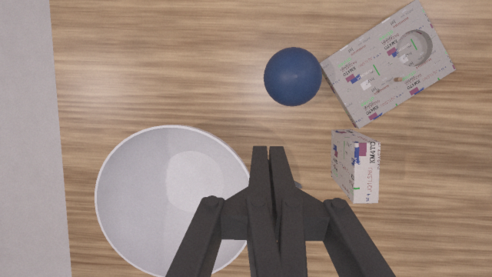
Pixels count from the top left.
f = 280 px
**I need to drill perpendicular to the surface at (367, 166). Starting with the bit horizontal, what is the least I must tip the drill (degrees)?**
90°

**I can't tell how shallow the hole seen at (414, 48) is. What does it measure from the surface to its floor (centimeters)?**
1.1 centimeters

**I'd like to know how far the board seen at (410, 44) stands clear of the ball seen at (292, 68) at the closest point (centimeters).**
0.8 centimeters

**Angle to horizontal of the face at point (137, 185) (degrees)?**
54°

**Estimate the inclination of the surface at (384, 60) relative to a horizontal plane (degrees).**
0°

